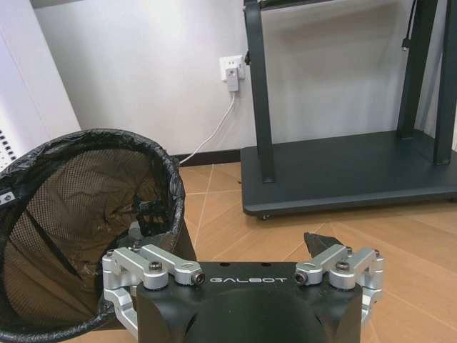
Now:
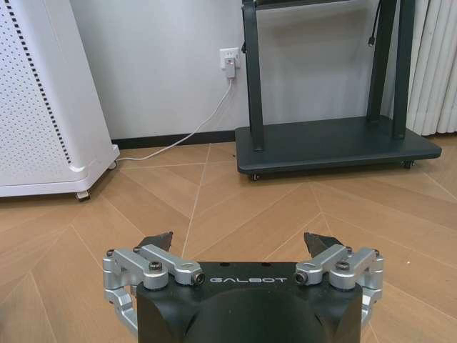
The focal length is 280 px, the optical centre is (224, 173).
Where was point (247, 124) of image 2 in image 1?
[254, 144]
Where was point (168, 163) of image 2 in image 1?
hidden
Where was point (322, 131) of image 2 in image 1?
[344, 152]
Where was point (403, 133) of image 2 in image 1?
[448, 158]
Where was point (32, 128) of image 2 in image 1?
out of view
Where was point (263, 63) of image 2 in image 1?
[271, 72]
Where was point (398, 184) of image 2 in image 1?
[446, 227]
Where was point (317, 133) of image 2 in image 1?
[338, 156]
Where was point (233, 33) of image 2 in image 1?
[234, 39]
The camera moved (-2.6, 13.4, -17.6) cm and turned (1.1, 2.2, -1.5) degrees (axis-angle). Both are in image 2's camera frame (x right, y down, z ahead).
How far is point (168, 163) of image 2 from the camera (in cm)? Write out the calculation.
Same point in image 1: hidden, so can't triangulate
Depth by eye ≈ 124.9 cm
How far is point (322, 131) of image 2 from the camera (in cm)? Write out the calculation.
Same point in image 1: (344, 152)
Lens distortion: small
Without the rotation = (344, 152) rotated by (-1.1, -2.2, 1.5) degrees = (332, 161)
Disparity in y = 161 − 131 = 30 px
Pixels from centre = 161 − 173 = -12 px
Depth = (focal length × move down − pixels from centre × move ahead) ÷ disparity = (280 × 13.4 − (-12) × (-17.6)) ÷ 30 = (3752 − 211.2) ÷ 30 = 3540.8 ÷ 30 = 118.0 cm
